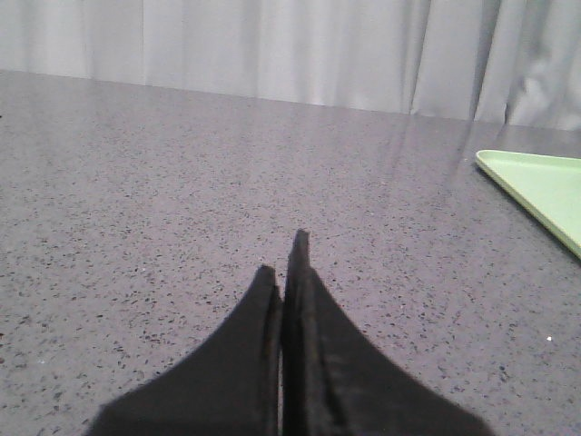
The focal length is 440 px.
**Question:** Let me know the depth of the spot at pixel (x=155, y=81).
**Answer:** I'd estimate 723 mm.

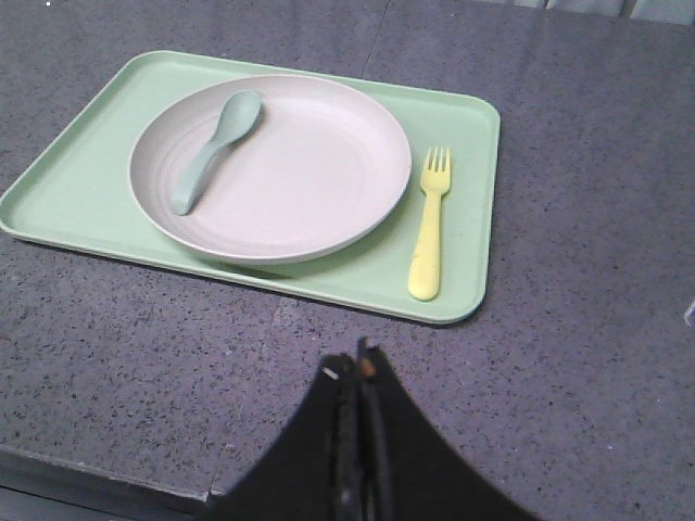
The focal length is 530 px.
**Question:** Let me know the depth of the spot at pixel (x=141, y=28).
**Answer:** I'd estimate 624 mm.

